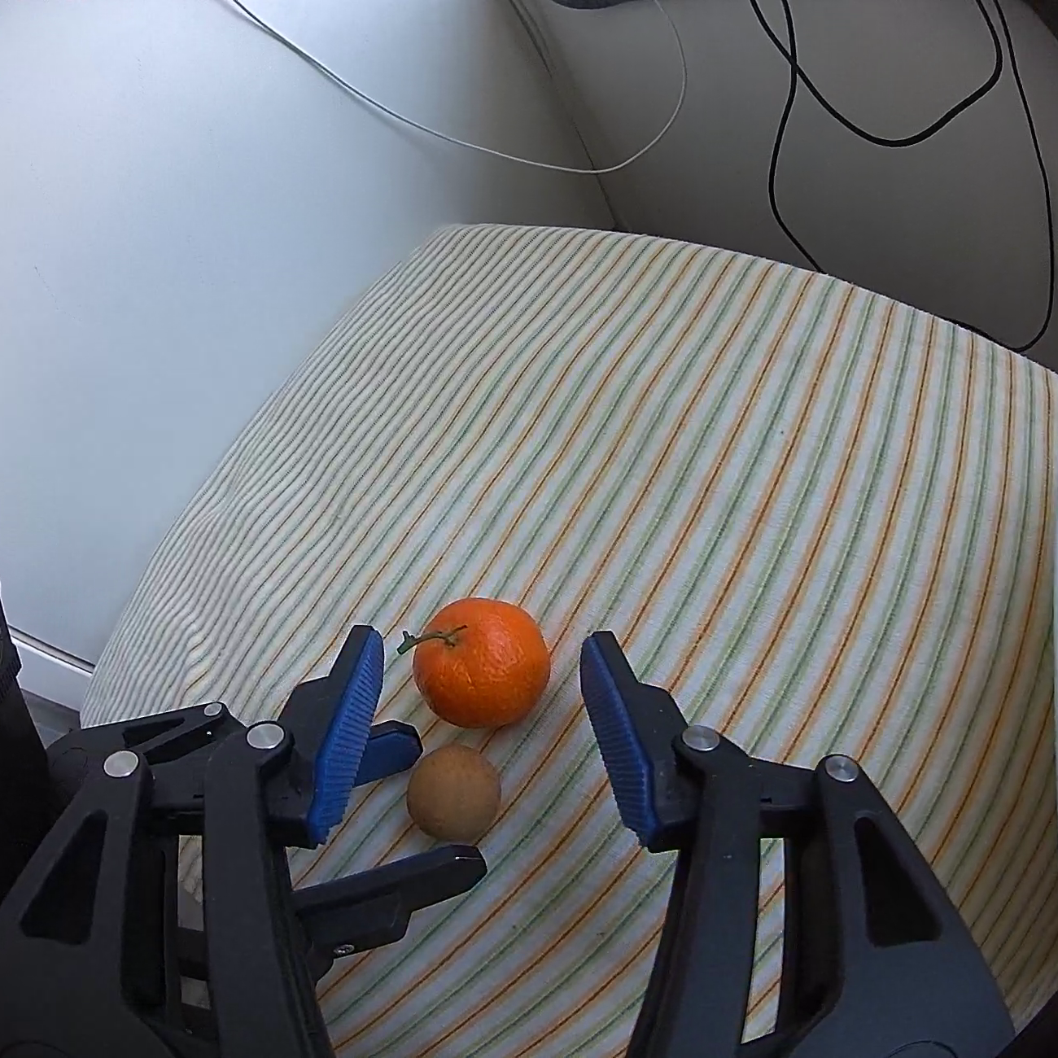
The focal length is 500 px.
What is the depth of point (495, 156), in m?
0.322
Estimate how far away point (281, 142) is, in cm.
22.6
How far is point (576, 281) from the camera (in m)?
0.212
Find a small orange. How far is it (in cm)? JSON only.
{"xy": [479, 655], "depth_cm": 11.5}
